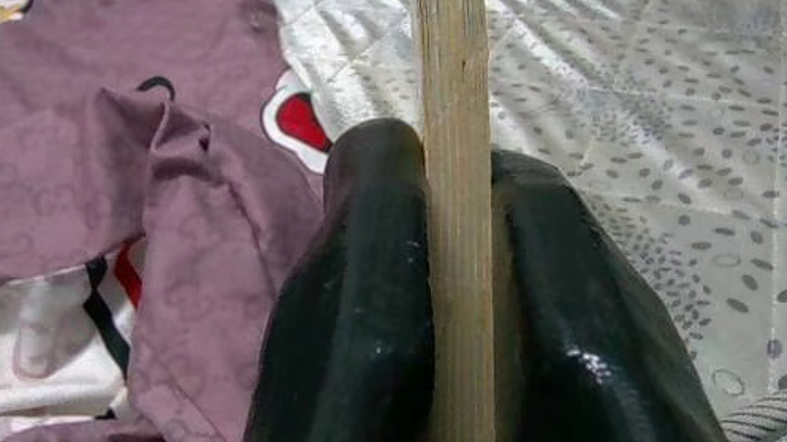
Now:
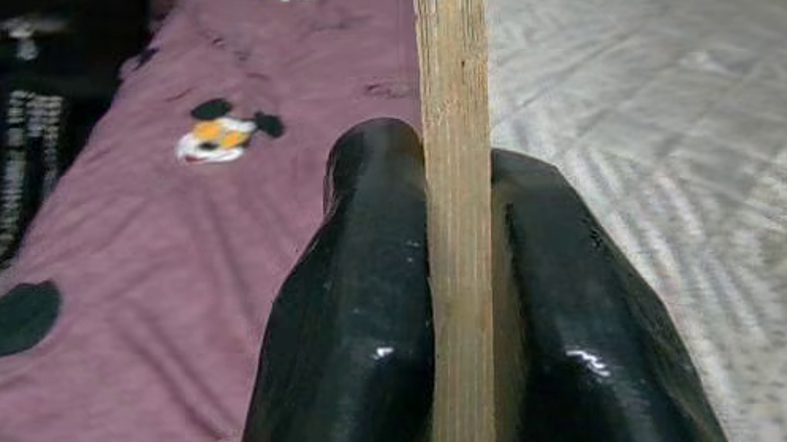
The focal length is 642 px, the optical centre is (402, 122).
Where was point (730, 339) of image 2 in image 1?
[582, 26]
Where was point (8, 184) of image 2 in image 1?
out of view
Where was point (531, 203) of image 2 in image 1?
on the gripper
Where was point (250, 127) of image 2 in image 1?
out of view
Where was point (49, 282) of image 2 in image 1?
out of view
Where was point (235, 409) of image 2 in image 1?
[9, 183]
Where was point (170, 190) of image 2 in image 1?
out of view
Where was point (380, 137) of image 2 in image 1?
on the gripper
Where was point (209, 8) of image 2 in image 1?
out of view
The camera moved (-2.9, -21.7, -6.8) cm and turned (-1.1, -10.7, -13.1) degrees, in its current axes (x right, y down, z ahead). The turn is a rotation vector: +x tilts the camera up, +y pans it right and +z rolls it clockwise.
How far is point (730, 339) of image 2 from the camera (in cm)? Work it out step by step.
Same point in image 1: (582, 26)
Lens distortion: small
Corrected for the turn = (582, 26) rotated by (1.1, 10.7, 13.1) degrees = (740, 67)
Disparity in y = 67 − 339 = -272 px
Pixels from centre = 67 − 122 = -55 px
Depth = (focal length × move down − pixels from centre × move ahead) ÷ disparity = (642 × (-21.7) − (-55) × (-6.8)) ÷ (-272) = (-13931.4 − 374) ÷ (-272) = -14305.4 ÷ (-272) = 52.6 cm
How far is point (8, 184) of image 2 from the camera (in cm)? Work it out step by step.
Same point in image 1: out of view, so can't triangulate
Depth ≈ 105.6 cm
